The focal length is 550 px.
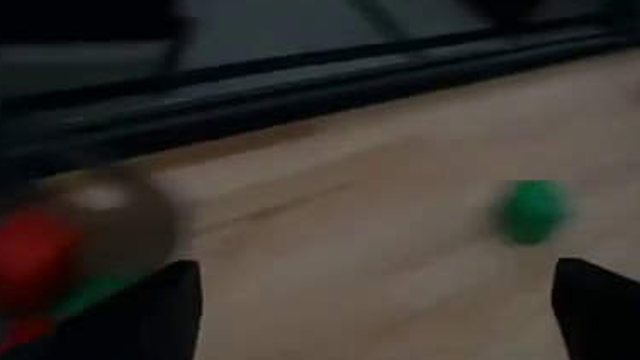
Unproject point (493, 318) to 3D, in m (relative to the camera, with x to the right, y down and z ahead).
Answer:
(0.098, 0.078, 0.305)

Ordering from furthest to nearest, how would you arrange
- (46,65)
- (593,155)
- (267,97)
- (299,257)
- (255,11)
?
1. (255,11)
2. (46,65)
3. (593,155)
4. (267,97)
5. (299,257)

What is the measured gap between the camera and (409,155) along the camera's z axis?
386 millimetres

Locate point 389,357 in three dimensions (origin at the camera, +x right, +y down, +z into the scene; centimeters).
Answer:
(3.5, 9.0, 27.5)

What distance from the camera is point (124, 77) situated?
163.8 centimetres

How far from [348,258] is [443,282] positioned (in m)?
0.057

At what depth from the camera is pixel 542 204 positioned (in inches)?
13.28

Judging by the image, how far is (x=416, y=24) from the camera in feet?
7.416

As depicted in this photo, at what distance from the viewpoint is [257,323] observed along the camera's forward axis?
0.271 meters

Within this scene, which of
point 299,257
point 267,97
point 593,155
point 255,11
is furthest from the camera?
point 255,11

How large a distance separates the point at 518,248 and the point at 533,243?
13mm

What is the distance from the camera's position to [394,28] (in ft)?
7.201

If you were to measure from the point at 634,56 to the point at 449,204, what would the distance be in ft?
1.189

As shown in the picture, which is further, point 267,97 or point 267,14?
point 267,14

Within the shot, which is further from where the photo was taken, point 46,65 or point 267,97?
point 46,65

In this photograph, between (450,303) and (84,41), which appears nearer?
(450,303)

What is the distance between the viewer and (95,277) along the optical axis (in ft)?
0.805

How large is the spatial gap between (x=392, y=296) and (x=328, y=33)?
1.859 metres

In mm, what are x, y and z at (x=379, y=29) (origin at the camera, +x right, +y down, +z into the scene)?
(234, -587, 2161)

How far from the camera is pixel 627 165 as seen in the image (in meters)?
0.438

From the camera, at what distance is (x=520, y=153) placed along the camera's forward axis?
417 mm

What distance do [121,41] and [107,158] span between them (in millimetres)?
1511

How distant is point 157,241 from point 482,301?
186mm
